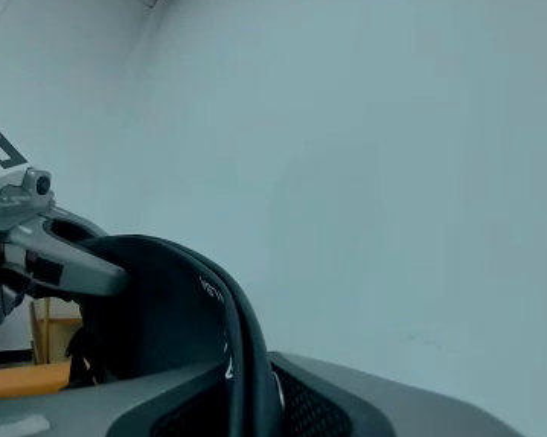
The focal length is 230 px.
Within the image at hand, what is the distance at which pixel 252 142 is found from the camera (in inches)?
21.54

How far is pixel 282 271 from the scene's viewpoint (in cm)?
44.8

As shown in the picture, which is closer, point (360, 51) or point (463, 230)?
point (463, 230)

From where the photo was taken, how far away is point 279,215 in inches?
18.64

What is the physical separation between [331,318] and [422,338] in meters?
0.154

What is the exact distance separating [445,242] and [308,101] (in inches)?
15.05

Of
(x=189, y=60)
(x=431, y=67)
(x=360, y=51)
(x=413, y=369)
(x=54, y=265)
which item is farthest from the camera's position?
(x=189, y=60)

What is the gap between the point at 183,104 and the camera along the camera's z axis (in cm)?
76.5

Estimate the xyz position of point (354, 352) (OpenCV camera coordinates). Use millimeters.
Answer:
(140, 225, 343)

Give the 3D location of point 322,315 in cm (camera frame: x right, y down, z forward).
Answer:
(8.9, 17.4, 38.7)

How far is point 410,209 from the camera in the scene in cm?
33.9

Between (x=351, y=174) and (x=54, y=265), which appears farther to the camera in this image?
(x=351, y=174)

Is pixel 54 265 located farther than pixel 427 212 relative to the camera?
No

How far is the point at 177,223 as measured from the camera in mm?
667

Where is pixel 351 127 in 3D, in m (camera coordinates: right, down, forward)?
(0.146, -0.174, 0.416)

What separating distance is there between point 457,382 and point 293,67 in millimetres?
705

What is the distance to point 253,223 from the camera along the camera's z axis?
0.506 metres

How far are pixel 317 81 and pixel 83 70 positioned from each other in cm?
142.5

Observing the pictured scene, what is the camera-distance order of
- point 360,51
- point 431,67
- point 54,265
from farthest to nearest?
1. point 360,51
2. point 431,67
3. point 54,265

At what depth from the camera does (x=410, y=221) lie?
33.6 centimetres

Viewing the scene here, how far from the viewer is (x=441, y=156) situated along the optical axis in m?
0.323

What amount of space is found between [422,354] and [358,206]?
26.2 centimetres

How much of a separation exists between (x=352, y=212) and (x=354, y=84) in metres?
0.262
